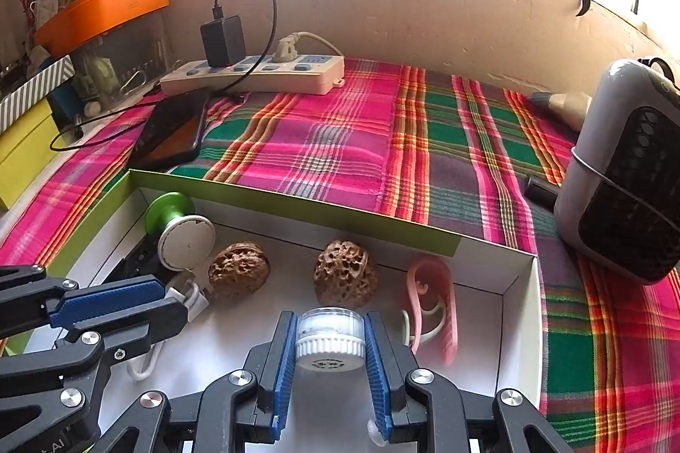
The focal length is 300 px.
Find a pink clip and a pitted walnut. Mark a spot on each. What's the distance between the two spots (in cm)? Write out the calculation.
Pink clip: at (427, 273), depth ≈ 12.7 cm
Pitted walnut: at (346, 271), depth ≈ 12.1 cm
Gap across the image ≈ 3.6 cm
Depth gap = 12.7 − 12.1 = 0.6 cm
Straight-line distance = √(gap across the image² + depth gap²) = √(3.6² + 0.6²) = 3.6 cm
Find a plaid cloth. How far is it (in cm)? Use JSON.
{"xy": [416, 144], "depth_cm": 22.2}
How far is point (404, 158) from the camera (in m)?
0.211
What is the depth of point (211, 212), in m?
0.163
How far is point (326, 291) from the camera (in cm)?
12.1
